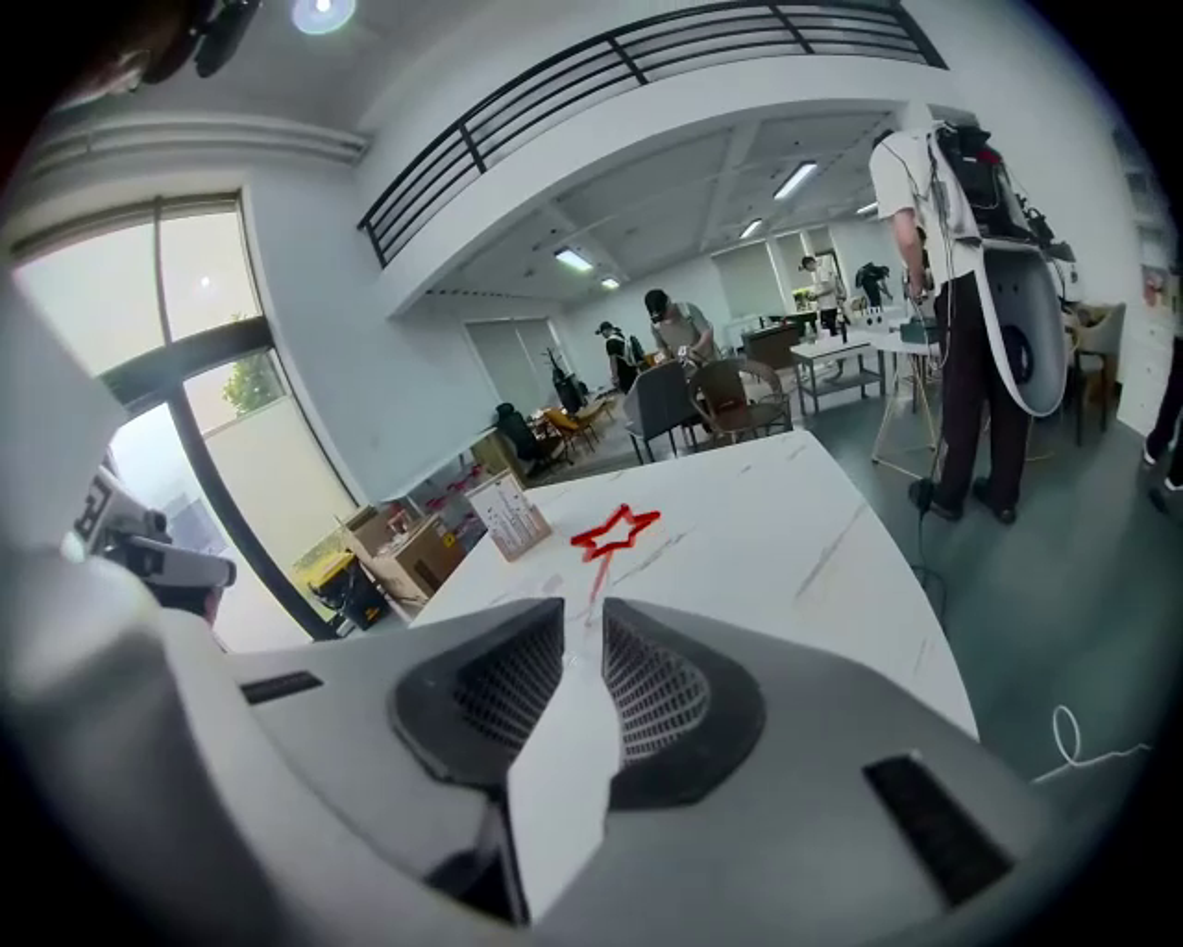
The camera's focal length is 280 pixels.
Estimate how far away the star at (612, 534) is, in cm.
46.5
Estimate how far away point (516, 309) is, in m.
4.968
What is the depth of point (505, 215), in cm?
174.5
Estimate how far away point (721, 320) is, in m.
4.724
